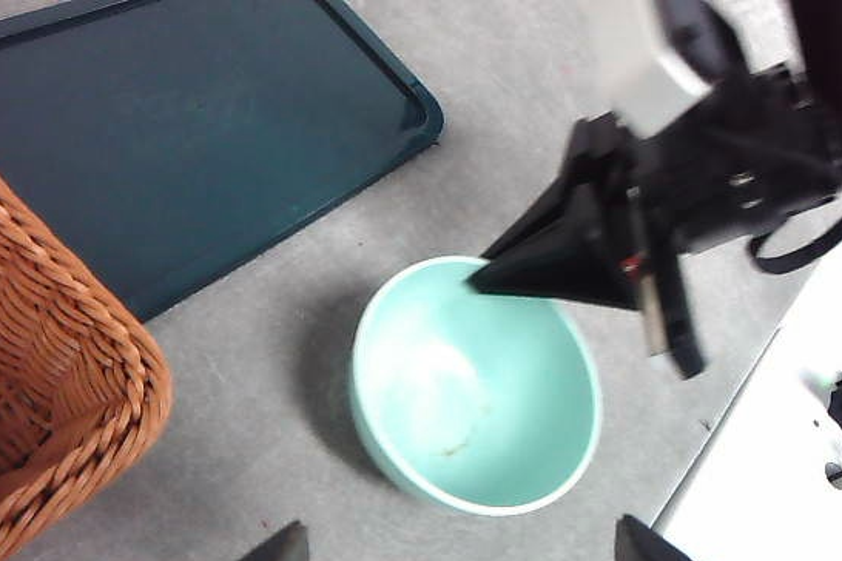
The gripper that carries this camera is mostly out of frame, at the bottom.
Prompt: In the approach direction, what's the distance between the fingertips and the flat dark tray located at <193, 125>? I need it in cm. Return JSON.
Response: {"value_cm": 28.5}

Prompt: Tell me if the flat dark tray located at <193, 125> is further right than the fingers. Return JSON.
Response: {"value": false}

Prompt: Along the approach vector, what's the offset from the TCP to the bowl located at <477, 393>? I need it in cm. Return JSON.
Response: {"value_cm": 23.7}

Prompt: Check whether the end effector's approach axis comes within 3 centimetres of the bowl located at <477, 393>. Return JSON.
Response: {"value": false}

